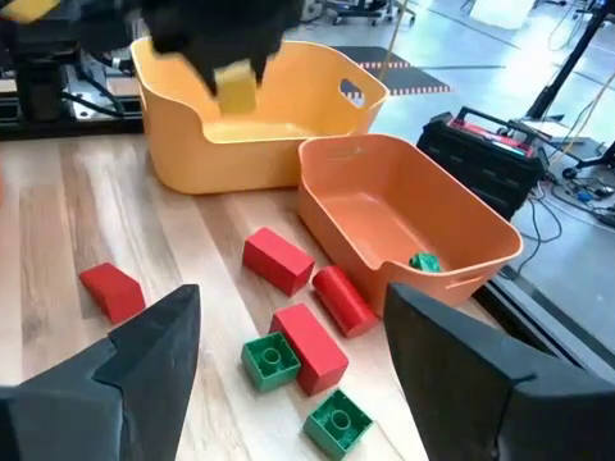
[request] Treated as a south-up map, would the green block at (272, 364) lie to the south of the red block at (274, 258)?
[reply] no
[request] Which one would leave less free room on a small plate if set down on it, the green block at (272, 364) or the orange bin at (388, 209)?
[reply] the orange bin
